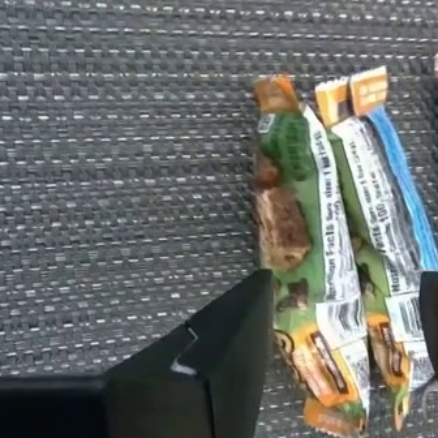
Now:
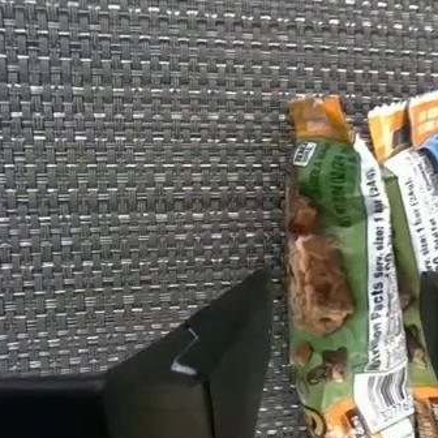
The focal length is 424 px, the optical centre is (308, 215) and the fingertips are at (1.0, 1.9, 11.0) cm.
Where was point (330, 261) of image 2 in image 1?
[290, 209]
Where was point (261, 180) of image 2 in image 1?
[233, 148]
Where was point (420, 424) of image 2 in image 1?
[373, 346]
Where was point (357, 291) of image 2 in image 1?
[313, 232]
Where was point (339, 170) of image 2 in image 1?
[293, 133]
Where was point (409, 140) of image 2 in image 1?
[352, 109]
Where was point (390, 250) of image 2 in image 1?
[338, 198]
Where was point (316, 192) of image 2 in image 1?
[276, 153]
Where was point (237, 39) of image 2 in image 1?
[207, 30]
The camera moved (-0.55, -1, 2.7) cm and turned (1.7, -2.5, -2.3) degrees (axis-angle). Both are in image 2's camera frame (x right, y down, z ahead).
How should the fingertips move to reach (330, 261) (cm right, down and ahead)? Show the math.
In image 1: (290, 209)
Lens distortion: small
With the camera's turn undone = (290, 209) rotated by (-1.7, 2.5, 2.3) degrees = (309, 221)
Shift in y = 221 - 261 = -40 px
Pixels from centre = 221 - 215 = 6 px
Depth = (focal length * move down - pixels from centre * move ahead) / shift = (424 * (-1) - 6 * 2.7) / (-40) = (-424 - 16.2) / (-40) = -440.2 / (-40) = 11.0 cm
Right of the camera = (x - centre x) * depth / focal length = (330 - 308) * 11.0 / 424 = 0.6 cm
Down from the camera = (y - centre y) * depth / focal length = (261 - 215) * 11.0 / 424 = 1.2 cm
Offset = (right, down, depth) - fingertips = (0.6, 1.2, 11.0) - (1.0, 1.9, 11.0) = (-0.4, -0.7, 0.0) cm
Between the fingers? yes
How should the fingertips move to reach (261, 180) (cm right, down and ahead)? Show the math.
In image 1: (233, 148)
Lens distortion: small
With the camera's turn undone = (233, 148) rotated by (-1.7, 2.5, 2.3) degrees = (255, 159)
Shift in y = 159 - 180 = -21 px
Pixels from centre = 159 - 215 = -56 px
Depth = (focal length * move down - pixels from centre * move ahead) / shift = (424 * (-1) - (-56) * 2.7) / (-21) = (-424 - (-151.2)) / (-21) = -272.8 / (-21) = 13.0 cm
Right of the camera = (x - centre x) * depth / focal length = (261 - 308) * 13.0 / 424 = -1.4 cm
Down from the camera = (y - centre y) * depth / focal length = (180 - 215) * 13.0 / 424 = -1.1 cm
Offset = (right, down, depth) - fingertips = (-1.4, -1.1, 13.0) - (1.0, 1.9, 11.0) = (-2.4, -3.0, 2.0) cm
Between the fingers? no
